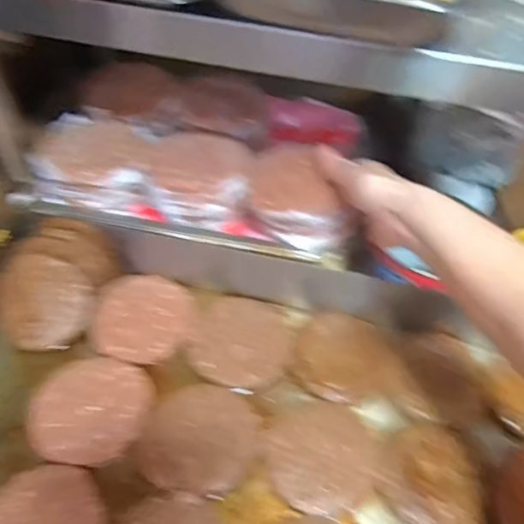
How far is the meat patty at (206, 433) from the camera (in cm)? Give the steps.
Endpoints: (136, 440), (260, 440)
Physical span ≈ 11.5 cm
Apparent span = 260 - 136 = 124 px
Focal length ≈ 530 px
Distance = focal length × physical span / apparent span = 530 × 11.5 / 124 = 49.2 cm
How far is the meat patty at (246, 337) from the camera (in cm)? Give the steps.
Endpoints: (186, 347), (290, 347)
Physical span ≈ 11.1 cm
Apparent span = 290 - 186 = 104 px
Distance = focal length × physical span / apparent span = 530 × 11.1 / 104 = 56.6 cm
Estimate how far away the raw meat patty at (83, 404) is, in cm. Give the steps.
Endpoints: (27, 410), (150, 409)
Physical span ≈ 11.6 cm
Apparent span = √((150 - 27)² + (410 - 409)²) = 123 px
Distance = focal length × physical span / apparent span = 530 × 11.6 / 123 = 50.0 cm
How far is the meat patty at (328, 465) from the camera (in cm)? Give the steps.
Endpoints: (264, 454), (378, 454)
Physical span ≈ 10.6 cm
Apparent span = 378 - 264 = 114 px
Distance = focal length × physical span / apparent span = 530 × 10.6 / 114 = 49.3 cm
